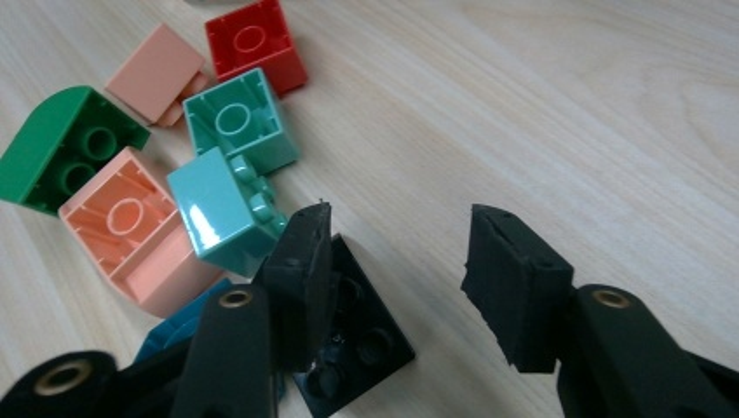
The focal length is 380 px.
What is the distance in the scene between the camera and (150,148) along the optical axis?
0.539 ft

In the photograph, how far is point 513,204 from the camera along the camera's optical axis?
5.10 inches

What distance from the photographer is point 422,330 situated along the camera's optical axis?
0.394 ft

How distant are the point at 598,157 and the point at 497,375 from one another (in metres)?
0.081

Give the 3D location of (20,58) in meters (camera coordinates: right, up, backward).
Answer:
(-0.186, 0.080, -0.201)

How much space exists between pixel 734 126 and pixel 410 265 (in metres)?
0.118

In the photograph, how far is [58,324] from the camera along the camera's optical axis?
0.142m

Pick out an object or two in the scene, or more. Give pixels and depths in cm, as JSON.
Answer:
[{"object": "black brick", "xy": [358, 340], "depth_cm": 11.6}]

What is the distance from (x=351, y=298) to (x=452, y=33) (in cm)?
11.7

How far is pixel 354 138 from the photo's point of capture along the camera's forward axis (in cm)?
14.9

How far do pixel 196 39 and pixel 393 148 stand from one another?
0.386ft

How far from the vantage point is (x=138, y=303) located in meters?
0.120

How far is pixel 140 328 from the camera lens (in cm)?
13.6

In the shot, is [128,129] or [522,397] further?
[128,129]

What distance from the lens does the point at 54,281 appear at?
14.9 centimetres

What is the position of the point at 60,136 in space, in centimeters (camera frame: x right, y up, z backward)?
(-10.9, 2.6, -13.3)

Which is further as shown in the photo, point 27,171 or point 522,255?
point 27,171
